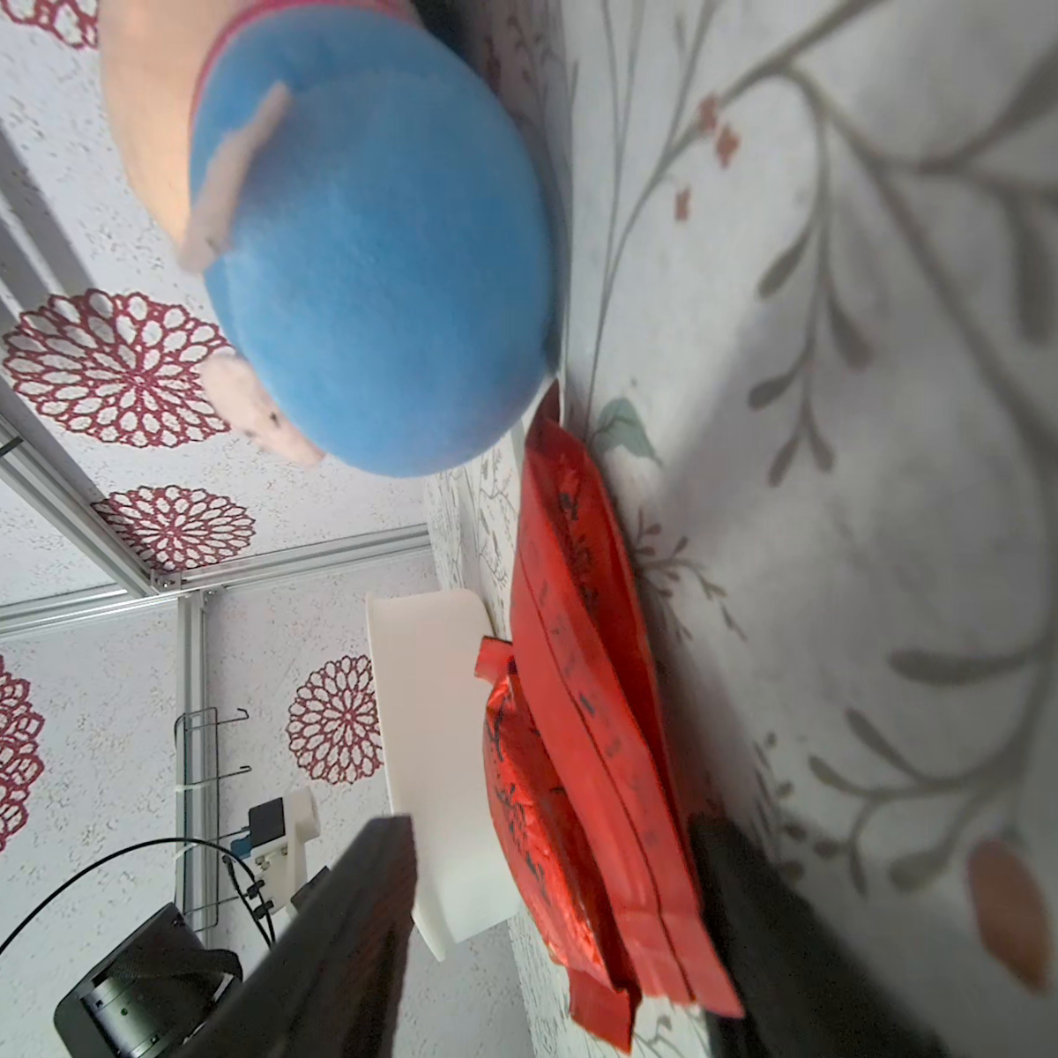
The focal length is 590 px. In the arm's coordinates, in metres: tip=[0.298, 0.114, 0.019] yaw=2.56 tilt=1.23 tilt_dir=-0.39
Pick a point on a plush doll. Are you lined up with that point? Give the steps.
Plush doll: at (369, 276)
Spot straight below the gripper: (627, 828)
Gap right in the image ≈ -0.060 m
Gap up in the image ≈ 0.069 m
Image right, in the arm's axes = (cos(yaw), sin(yaw)) = (cos(2.56), sin(2.56)) = (-0.836, 0.549)
Image up, in the arm's axes = (-sin(yaw), cos(yaw)) = (-0.549, -0.836)
Move = gap right × image right + gap up × image up = -0.060 × (-0.836, 0.549) + 0.069 × (-0.549, -0.836) = (0.012, -0.091) m
Target = tip + move = (0.298, 0.114) + (0.012, -0.091) = (0.310, 0.023) m
Length of the move = √(0.012² + (-0.091)²) = 0.092 m
Lined up (within 0.02 m)? 0.092 ≥ 0.02, so no
